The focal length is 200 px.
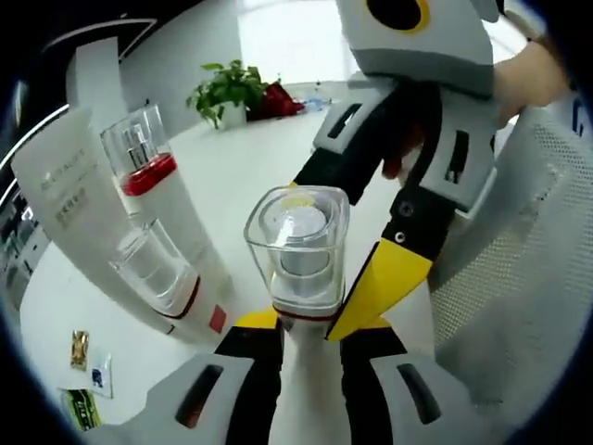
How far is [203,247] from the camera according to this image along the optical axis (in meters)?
0.143

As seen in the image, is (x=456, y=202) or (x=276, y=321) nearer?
(x=456, y=202)

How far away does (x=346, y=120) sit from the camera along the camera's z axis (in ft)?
0.298

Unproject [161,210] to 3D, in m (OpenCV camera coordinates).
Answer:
(-0.087, -0.006, 0.101)

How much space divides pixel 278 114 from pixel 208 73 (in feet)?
6.419

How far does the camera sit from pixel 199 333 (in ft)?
0.275

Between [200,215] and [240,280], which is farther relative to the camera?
[200,215]

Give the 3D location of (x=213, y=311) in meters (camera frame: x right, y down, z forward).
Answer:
(-0.049, 0.051, 0.095)

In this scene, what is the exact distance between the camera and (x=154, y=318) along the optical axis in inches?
3.68

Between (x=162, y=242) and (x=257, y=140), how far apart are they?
21.95 inches

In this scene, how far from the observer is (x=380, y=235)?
0.212m

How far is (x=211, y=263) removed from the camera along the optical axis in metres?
0.153

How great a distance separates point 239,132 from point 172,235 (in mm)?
710

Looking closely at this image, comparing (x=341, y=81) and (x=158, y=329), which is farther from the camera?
(x=341, y=81)

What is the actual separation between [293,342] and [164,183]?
0.477 feet

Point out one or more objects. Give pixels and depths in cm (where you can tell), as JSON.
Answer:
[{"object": "slim clear-capped pump bottle", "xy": [155, 271]}, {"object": "table", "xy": [250, 158], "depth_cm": 43.8}, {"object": "potted plant", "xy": [227, 91], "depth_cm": 63.7}, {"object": "square clear cap", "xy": [297, 248]}, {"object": "wide white tube", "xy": [69, 209]}]

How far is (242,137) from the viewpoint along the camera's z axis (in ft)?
2.022

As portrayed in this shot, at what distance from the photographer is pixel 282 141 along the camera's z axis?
518 millimetres
